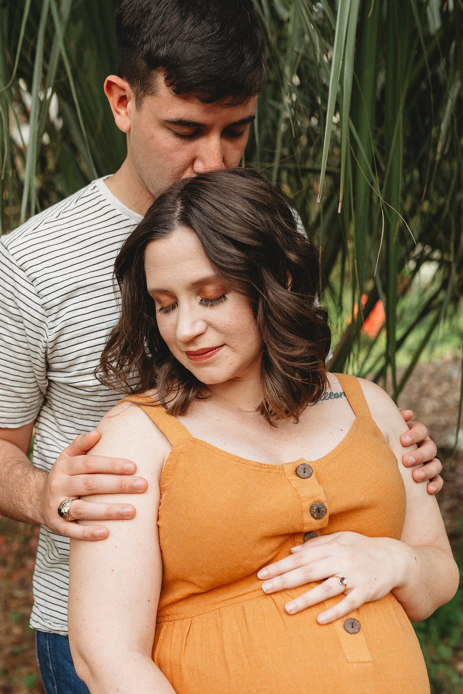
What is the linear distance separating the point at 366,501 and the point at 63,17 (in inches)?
46.6

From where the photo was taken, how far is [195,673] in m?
1.05

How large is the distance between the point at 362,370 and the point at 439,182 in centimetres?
64

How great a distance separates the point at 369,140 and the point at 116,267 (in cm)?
58

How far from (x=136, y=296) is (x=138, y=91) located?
15.5 inches

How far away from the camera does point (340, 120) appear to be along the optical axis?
1.30m

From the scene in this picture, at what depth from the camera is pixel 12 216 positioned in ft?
6.70

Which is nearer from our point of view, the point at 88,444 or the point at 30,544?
the point at 88,444

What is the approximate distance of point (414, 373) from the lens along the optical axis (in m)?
6.17

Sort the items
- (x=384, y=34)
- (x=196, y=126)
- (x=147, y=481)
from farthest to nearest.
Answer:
(x=384, y=34) > (x=196, y=126) > (x=147, y=481)

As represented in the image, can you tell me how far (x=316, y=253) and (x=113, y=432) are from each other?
1.59 ft

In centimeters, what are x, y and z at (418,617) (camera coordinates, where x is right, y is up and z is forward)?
(33, -47, 127)

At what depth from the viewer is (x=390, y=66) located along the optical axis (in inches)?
61.4

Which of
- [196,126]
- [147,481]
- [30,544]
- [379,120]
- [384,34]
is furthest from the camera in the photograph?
[30,544]

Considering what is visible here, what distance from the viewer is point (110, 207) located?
4.78 ft

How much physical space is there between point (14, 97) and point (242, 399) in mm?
1308

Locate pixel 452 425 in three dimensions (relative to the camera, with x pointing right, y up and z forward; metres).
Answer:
(1.50, -0.54, 5.04)

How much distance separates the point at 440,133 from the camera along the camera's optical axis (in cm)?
189

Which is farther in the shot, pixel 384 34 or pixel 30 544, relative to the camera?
pixel 30 544

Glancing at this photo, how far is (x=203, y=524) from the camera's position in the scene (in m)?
1.06

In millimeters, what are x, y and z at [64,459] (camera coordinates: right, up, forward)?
(-256, -174, 1153)

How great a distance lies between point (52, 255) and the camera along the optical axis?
4.53 feet

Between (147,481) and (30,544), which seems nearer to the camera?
(147,481)
